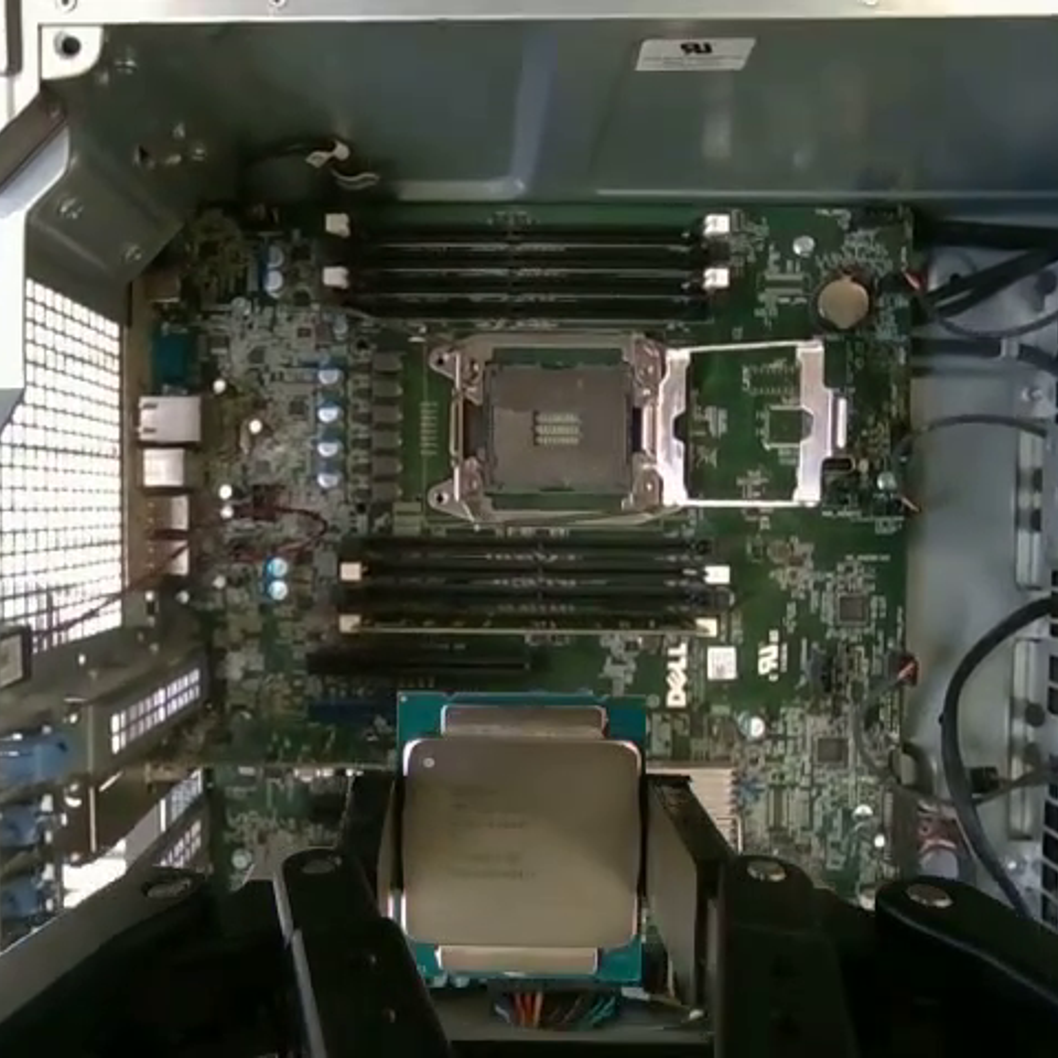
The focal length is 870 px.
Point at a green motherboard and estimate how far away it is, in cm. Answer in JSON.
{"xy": [439, 508], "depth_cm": 35.6}
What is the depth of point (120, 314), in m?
0.320
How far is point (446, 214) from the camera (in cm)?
35.3
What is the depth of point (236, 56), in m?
0.232
